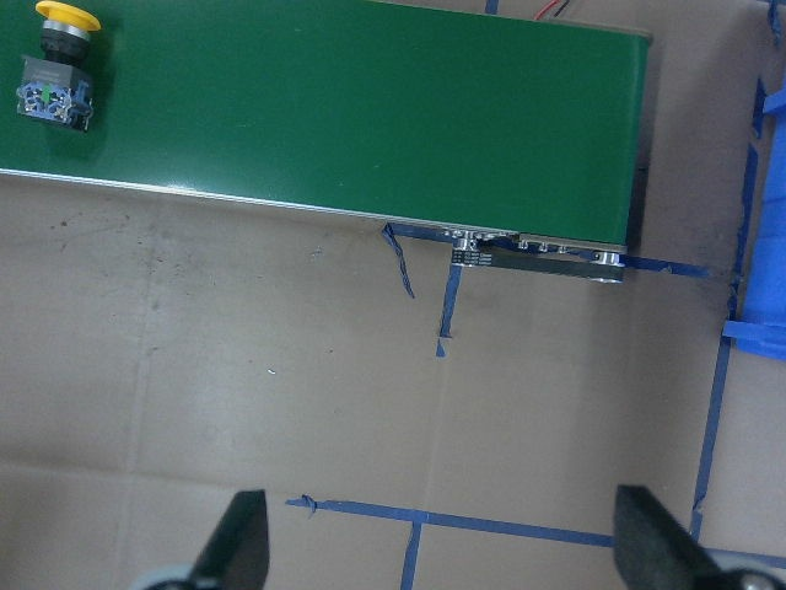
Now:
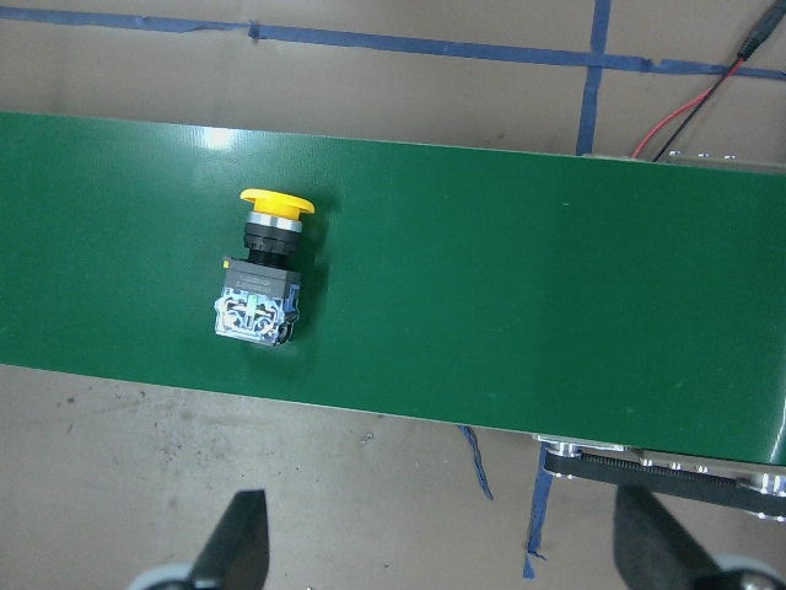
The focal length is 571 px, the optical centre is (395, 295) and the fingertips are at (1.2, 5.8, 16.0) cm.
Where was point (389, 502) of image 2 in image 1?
[333, 301]
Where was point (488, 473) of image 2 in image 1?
[410, 278]
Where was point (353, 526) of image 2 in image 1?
[304, 321]
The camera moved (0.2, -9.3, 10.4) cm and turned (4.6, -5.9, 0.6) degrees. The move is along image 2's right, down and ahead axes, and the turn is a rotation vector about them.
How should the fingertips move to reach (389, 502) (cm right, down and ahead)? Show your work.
Same point in image 1: (333, 301)
Lens distortion: small
Without the rotation = (333, 301) rotated by (-4.6, 5.9, -0.6) degrees = (392, 347)
Disparity in y = 347 - 502 = -155 px
Pixels from centre = 347 - 295 = 52 px
Depth = (focal length * move down - pixels from centre * move ahead) / disparity = (571 * (-9.3) - 52 * 10.4) / (-155) = (-5310.3 - 540.8) / (-155) = -5851.1 / (-155) = 37.7 cm
Right of the camera = (x - centre x) * depth / focal length = (389 - 395) * 37.7 / 571 = -0.4 cm
Down from the camera = (y - centre y) * depth / focal length = (502 - 295) * 37.7 / 571 = 13.7 cm
Offset = (right, down, depth) - fingertips = (-0.4, 13.7, 37.7) - (1.2, 5.8, 16.0) = (-1.6, 7.9, 21.7) cm
Would the fingertips close on that exact spot? no
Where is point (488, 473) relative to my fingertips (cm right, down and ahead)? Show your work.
Same point in image 1: (410, 278)
Lens distortion: small
Without the rotation = (410, 278) rotated by (-4.6, 5.9, -0.6) degrees = (469, 323)
Disparity in y = 323 - 473 = -150 px
Pixels from centre = 323 - 295 = 28 px
Depth = (focal length * move down - pixels from centre * move ahead) / disparity = (571 * (-9.3) - 28 * 10.4) / (-150) = (-5310.3 - 291.2) / (-150) = -5601.5 / (-150) = 37.3 cm
Right of the camera = (x - centre x) * depth / focal length = (488 - 395) * 37.3 / 571 = 6.1 cm
Down from the camera = (y - centre y) * depth / focal length = (473 - 295) * 37.3 / 571 = 11.6 cm
Offset = (right, down, depth) - fingertips = (6.1, 11.6, 37.3) - (1.2, 5.8, 16.0) = (4.9, 5.8, 21.3) cm
Would the fingertips close on that exact spot? no
